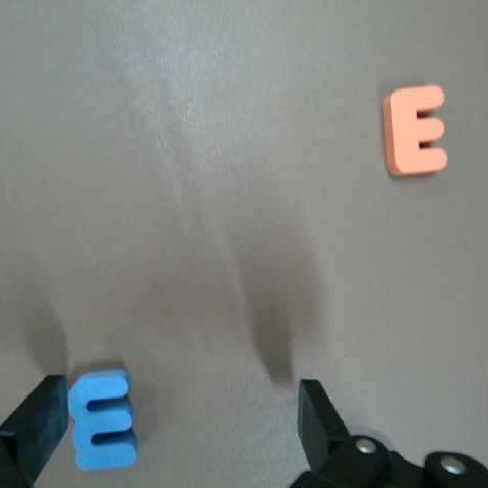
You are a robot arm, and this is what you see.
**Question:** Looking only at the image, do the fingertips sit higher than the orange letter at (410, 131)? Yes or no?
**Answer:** No

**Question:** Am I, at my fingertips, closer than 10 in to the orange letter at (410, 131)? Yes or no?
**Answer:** Yes

